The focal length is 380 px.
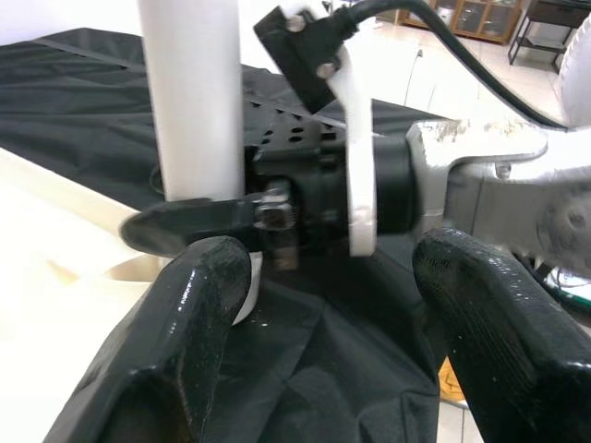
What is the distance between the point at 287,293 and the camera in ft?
0.720

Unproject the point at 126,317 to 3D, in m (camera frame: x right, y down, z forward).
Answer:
(-0.029, 0.016, 0.064)

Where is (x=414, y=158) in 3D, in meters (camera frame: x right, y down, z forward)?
(0.045, -0.025, 0.149)

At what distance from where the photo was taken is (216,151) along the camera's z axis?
0.157 m

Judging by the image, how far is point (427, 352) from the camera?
203 millimetres

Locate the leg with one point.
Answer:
(193, 93)

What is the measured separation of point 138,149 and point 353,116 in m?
0.228

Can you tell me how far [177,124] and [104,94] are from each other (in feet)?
0.952

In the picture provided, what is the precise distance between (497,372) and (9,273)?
0.746 feet

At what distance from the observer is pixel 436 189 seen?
0.145m

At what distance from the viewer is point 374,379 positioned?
0.608ft

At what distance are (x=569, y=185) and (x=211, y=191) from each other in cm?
13.6

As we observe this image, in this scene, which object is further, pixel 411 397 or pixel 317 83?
pixel 411 397

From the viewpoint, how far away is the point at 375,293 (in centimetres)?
22.9

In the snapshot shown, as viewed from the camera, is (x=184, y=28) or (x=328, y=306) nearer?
(x=184, y=28)

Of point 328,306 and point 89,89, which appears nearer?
point 328,306

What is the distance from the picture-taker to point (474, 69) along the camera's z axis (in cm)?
15.2

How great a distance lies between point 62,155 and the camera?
0.952ft
